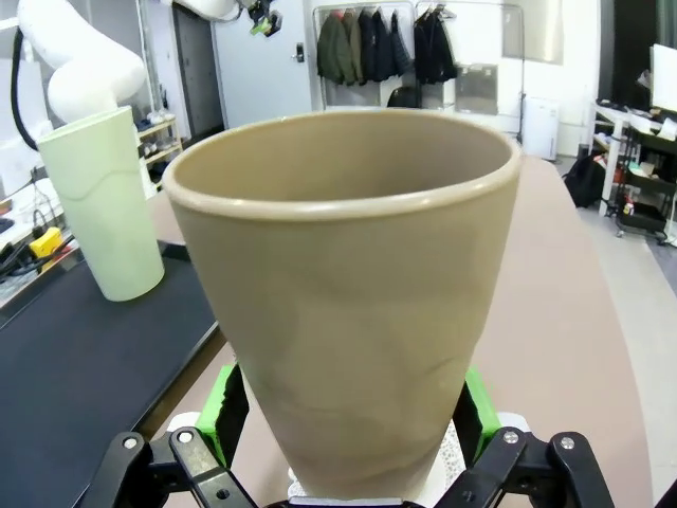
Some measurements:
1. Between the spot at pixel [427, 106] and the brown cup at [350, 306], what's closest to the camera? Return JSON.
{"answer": "brown cup at [350, 306]"}
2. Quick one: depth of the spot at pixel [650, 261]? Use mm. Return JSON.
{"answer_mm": 1718}
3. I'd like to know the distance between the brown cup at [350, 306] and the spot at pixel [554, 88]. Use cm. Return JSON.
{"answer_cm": 396}
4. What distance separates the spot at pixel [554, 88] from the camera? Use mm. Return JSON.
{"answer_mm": 2976}
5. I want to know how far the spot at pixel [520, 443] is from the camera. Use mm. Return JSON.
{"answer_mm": 85}
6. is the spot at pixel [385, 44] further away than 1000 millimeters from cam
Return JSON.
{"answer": true}
